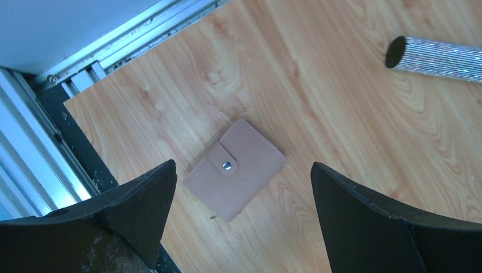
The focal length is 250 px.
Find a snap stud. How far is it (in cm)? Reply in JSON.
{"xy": [227, 165], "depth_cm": 28.6}
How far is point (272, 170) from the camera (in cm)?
29.7
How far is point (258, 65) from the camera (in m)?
0.30
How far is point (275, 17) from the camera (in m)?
0.30
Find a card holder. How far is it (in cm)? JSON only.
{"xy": [250, 182], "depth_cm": 29.7}
